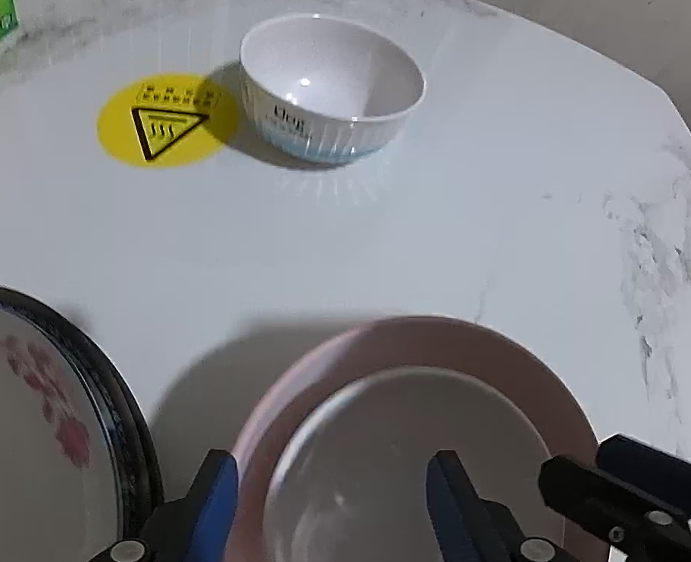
**Estimate the camera's range to point x=102, y=57. Answer in a sentence.**
Point x=102, y=57 is at a depth of 30.7 centimetres.

**What distance is point x=36, y=372 from the camera at? Answer in a sentence.**
The range from the camera to point x=36, y=372 is 16.7 centimetres.

**I'd like the distance from the camera to point x=98, y=208. Answer in a sentence.**
The z-distance from the camera to point x=98, y=208 is 24.4 centimetres.

**Is it the case that point x=630, y=106 lies farther from the camera than point x=358, y=76? (yes/no)**
yes

**depth of point x=264, y=224
Answer in a sentence.**
In camera coordinates, point x=264, y=224 has a depth of 26.6 centimetres.

